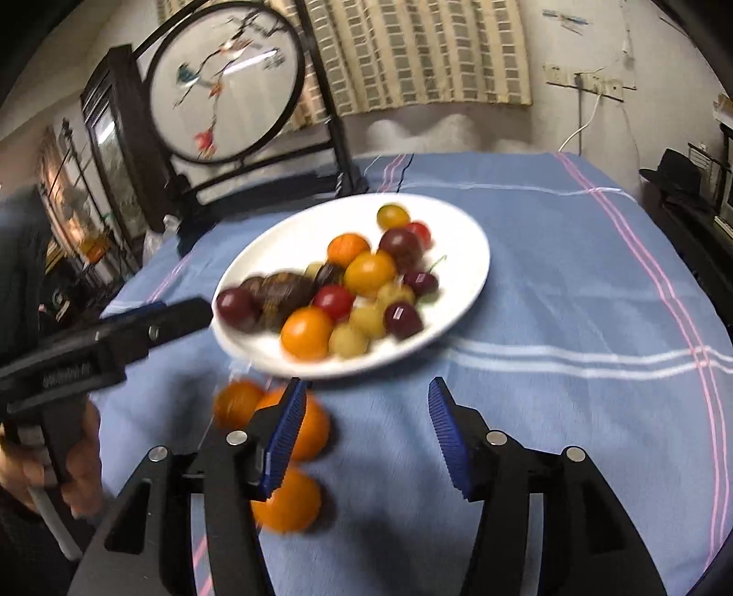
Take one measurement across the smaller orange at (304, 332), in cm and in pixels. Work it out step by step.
Actual span ≈ 3.4 cm
Opposite edges: (281, 328), (329, 337)
Apparent span = sqrt((329 - 281)^2 + (337 - 328)^2) = 49 px
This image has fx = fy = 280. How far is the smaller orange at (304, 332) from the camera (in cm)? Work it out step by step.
Distance = focal length * actual span / apparent span = 280 * 3.4 / 49 = 19.4 cm
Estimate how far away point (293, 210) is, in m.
0.44
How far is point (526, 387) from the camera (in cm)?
15.4
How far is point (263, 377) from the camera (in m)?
0.20
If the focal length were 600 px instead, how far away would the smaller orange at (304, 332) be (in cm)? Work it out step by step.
Distance = focal length * actual span / apparent span = 600 * 3.4 / 49 = 41.6 cm
